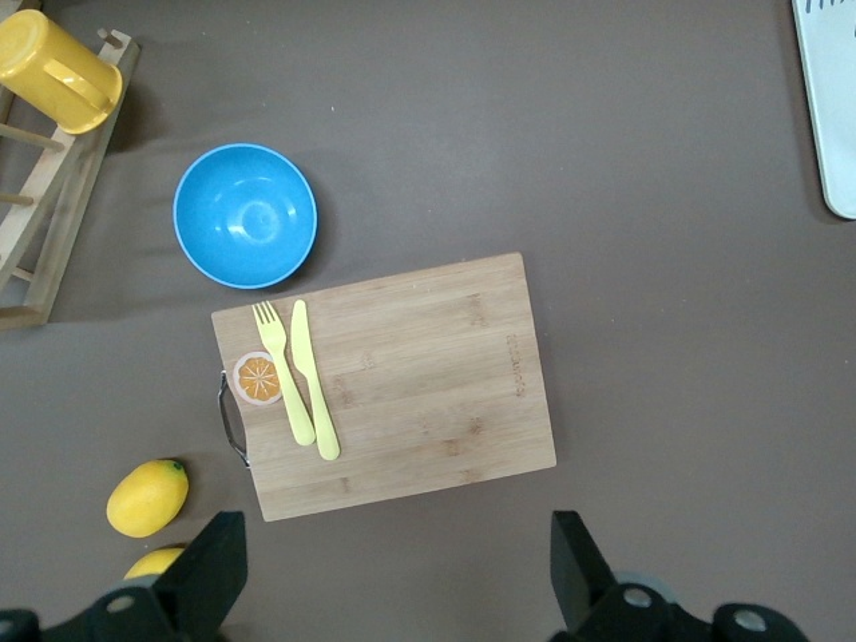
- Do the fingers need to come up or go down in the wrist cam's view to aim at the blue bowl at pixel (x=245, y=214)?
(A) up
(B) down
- (A) up
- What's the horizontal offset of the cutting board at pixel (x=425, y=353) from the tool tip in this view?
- right by 0.1 inches
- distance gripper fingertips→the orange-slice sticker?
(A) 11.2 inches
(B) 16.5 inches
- (B) 16.5 inches
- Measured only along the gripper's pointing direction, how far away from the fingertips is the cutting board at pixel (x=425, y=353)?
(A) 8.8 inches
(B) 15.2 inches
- (B) 15.2 inches
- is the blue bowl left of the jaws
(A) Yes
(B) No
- (A) Yes
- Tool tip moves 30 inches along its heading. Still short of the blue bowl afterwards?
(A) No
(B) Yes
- (A) No
